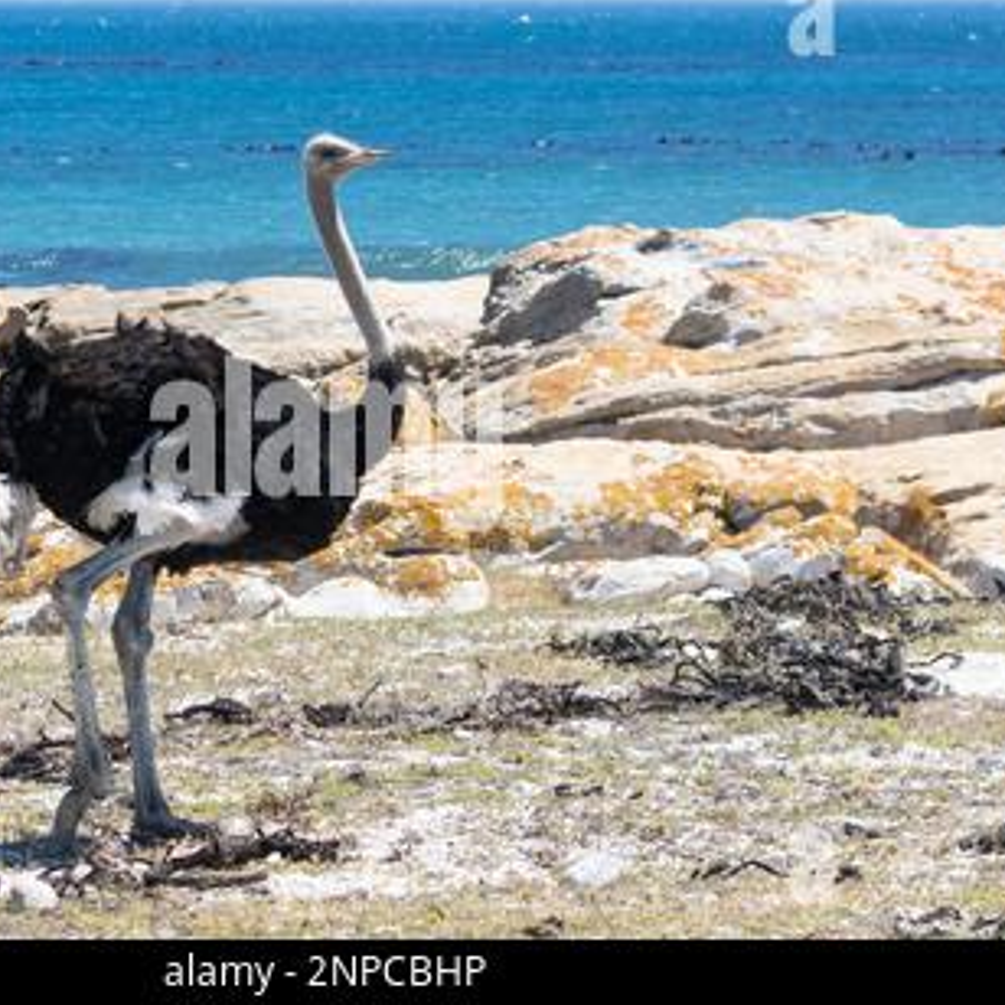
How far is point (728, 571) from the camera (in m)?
16.500
